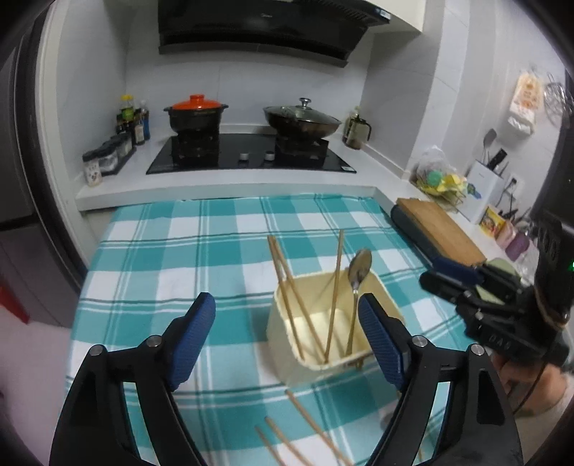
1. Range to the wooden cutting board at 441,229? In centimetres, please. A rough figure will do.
about 55 centimetres
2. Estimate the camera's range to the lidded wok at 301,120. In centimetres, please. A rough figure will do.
about 70 centimetres
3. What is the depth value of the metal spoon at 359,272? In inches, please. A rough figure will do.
about 12 inches
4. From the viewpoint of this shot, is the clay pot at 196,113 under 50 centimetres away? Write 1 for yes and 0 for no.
0
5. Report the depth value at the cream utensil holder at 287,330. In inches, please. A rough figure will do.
about 9 inches
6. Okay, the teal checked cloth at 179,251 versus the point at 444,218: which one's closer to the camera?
the teal checked cloth at 179,251
